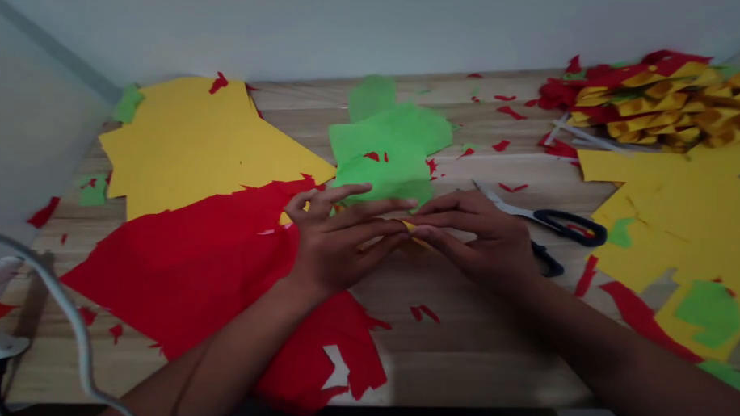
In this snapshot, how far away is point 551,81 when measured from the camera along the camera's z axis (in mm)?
432

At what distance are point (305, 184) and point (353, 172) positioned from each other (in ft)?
0.220

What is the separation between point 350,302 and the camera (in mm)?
265

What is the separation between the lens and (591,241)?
1.012 ft

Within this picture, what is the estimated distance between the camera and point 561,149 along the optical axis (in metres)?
0.379

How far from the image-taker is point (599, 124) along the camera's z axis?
39.3 cm

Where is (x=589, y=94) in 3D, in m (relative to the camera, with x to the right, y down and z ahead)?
(0.310, -0.213, 0.398)

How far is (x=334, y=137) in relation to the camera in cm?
34.6

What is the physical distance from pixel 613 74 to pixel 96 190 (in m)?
0.784

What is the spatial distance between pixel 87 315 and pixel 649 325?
0.583 m

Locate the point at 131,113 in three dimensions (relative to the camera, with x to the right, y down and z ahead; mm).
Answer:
(-396, -207, 395)

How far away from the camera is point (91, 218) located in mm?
313

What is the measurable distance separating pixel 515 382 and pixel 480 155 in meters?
0.342

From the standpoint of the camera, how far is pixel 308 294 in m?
0.203

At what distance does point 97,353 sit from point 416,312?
34.1 cm

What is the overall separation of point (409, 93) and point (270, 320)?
46.2 cm

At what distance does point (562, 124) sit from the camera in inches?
15.68

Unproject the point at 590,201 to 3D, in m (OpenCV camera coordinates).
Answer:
(0.267, -0.010, 0.334)
